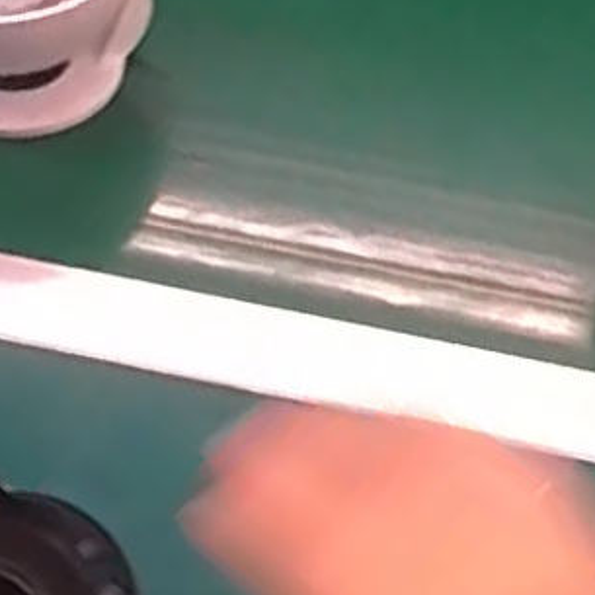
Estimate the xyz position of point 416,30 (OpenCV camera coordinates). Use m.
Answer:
(0.080, -0.178, 0.874)

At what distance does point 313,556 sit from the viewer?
272mm

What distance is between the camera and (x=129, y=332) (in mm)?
522

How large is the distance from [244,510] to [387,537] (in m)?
0.035

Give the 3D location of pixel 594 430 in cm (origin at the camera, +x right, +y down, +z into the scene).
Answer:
(11.1, 5.0, 47.4)

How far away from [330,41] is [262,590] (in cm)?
63.7

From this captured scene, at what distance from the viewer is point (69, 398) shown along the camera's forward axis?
1.514 feet

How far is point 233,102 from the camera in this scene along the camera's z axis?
2.846 ft

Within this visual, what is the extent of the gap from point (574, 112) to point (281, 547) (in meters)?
0.714

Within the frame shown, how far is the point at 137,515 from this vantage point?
1.464 ft

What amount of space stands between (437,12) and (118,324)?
0.436 metres

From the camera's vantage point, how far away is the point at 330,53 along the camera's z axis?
870mm

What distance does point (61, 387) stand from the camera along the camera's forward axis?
46.4 cm

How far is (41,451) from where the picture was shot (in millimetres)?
453

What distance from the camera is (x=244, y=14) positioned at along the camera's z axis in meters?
0.850

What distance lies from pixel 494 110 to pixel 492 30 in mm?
61

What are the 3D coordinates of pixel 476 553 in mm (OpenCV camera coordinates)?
(38, 54, 267)
